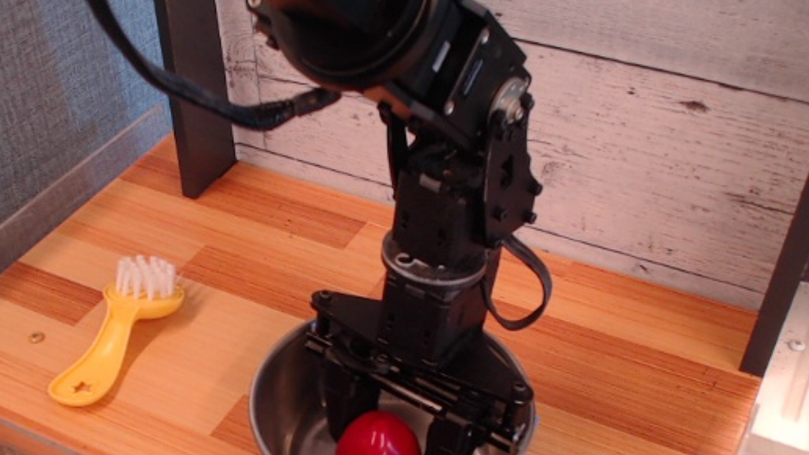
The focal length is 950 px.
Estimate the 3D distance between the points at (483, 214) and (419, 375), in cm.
9.1
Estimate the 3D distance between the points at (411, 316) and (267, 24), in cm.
13.1
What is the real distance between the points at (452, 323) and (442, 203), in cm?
5.7
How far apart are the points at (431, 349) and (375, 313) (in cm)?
3.9
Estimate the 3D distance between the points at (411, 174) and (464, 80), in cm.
5.7
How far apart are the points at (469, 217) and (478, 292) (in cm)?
5.0
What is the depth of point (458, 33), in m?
0.281
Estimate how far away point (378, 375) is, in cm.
40.5
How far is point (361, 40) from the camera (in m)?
0.238
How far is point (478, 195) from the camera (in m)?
0.337
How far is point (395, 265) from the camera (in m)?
0.349
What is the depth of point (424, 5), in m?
0.238
